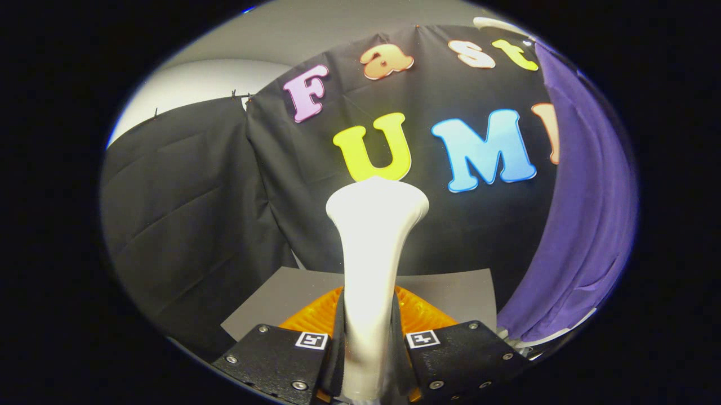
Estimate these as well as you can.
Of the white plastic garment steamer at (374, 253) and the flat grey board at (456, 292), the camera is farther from the flat grey board.
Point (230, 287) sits 67.0 cm from the camera.
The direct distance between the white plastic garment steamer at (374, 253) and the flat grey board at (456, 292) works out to 21.9 cm.
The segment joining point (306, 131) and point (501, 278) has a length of 121.6 cm.
